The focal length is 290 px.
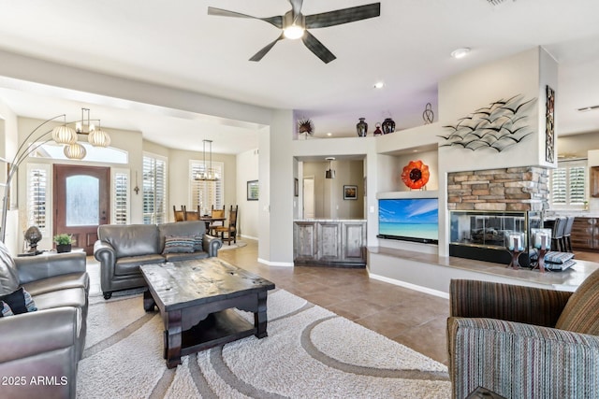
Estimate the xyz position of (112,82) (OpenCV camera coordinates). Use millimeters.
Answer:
(-2571, -1611, 3963)

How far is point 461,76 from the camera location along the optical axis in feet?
12.9

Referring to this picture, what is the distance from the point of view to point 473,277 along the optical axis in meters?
3.41

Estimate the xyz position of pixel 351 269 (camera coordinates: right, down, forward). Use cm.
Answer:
(95, 129, 527)

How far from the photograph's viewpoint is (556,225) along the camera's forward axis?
203 inches

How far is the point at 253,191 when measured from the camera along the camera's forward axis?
9469mm

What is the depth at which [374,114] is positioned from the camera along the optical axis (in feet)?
19.9

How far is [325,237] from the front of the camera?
18.0ft

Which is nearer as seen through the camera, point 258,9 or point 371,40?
point 258,9

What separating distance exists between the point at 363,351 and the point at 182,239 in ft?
10.4

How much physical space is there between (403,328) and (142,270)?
2.75m

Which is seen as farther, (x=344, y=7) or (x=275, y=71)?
(x=275, y=71)

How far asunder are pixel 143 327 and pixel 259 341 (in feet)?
3.97

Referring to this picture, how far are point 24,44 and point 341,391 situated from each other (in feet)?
15.2

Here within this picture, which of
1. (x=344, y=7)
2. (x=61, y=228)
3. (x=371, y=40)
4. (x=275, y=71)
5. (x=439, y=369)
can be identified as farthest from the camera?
(x=61, y=228)

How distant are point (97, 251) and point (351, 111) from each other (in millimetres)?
4856

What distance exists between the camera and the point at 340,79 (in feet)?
13.9

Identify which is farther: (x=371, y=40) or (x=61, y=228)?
(x=61, y=228)

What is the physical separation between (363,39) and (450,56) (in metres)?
1.20

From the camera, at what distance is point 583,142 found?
707 centimetres

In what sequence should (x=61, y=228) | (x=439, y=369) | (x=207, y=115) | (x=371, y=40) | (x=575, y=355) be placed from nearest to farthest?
(x=575, y=355)
(x=439, y=369)
(x=371, y=40)
(x=207, y=115)
(x=61, y=228)

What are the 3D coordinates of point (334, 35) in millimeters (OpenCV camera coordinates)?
(375, -1758, 3072)

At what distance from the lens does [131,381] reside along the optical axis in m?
1.98
